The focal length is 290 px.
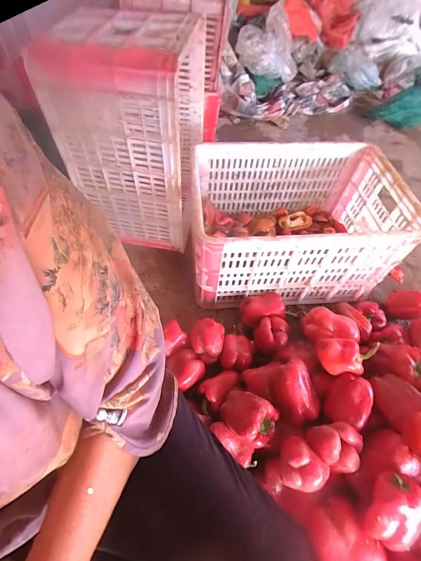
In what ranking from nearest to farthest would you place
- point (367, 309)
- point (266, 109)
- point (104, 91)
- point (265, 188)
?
point (104, 91) < point (367, 309) < point (265, 188) < point (266, 109)

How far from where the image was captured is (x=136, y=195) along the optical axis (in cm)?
74.1

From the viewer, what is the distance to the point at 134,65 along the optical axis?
508mm

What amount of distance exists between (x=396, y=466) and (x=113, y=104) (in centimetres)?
84.1

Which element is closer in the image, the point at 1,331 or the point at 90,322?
the point at 1,331

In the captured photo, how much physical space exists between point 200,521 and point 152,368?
13.5 centimetres

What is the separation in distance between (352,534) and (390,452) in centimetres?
14.8

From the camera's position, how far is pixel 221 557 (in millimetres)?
225

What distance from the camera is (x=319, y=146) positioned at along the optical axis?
775mm

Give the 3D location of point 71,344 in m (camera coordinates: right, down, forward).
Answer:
(-0.090, 0.041, 0.182)

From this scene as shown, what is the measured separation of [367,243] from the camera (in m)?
0.624

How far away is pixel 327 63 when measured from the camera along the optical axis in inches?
57.52

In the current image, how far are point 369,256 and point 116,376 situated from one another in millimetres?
631

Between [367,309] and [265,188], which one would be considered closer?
[367,309]

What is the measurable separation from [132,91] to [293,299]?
626mm

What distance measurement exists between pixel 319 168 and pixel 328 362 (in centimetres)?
54.9

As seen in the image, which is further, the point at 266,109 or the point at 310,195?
the point at 266,109

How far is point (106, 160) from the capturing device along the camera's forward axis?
0.666 m

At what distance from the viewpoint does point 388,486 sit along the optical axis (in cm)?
46.1

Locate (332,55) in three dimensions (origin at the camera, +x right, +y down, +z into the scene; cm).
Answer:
(59.9, -111.3, 142.7)

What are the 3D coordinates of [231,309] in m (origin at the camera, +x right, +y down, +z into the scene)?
(0.057, 0.081, 0.797)

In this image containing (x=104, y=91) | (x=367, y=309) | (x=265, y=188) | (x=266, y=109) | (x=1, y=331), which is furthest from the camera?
(x=266, y=109)

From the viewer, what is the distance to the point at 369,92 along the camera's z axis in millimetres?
1517
